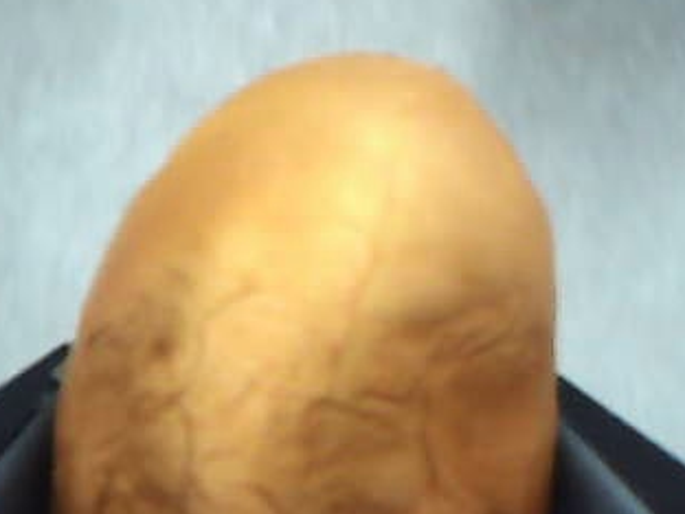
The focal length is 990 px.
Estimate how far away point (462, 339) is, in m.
0.09
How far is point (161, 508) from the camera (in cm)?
8.6
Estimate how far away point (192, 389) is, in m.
0.09
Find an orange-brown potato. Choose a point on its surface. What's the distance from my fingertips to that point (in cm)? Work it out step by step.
Where the fingertips would meet: at (302, 367), depth ≈ 13.4 cm
Orange-brown potato: at (308, 420), depth ≈ 8.4 cm
Ahead = object depth - fingertip depth = 8.4 - 13.4 = -5.0 cm
Right of the fingertips ≈ 0.1 cm
Down from the fingertips ≈ -0.5 cm
Straight-line distance = √(ahead² + right² + down²) = √((-5.0)² + 0.1² + (-0.5)²) = 5.0 cm
